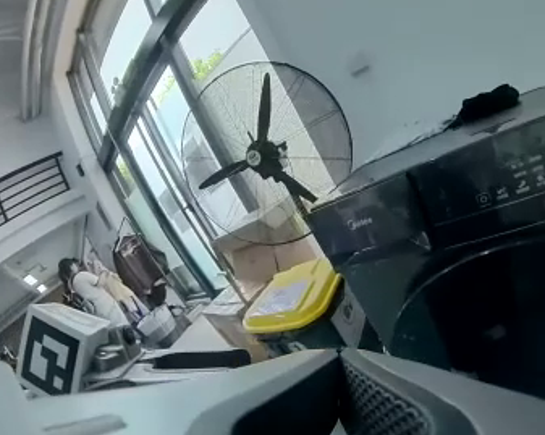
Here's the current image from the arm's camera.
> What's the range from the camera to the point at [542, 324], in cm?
roughly 22.1 centimeters
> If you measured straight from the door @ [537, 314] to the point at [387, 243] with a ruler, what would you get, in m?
roughly 0.290 meters
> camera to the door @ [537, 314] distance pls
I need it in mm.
roughly 224 millimeters
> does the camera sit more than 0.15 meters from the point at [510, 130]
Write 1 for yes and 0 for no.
1
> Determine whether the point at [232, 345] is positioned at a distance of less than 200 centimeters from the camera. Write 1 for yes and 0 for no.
1
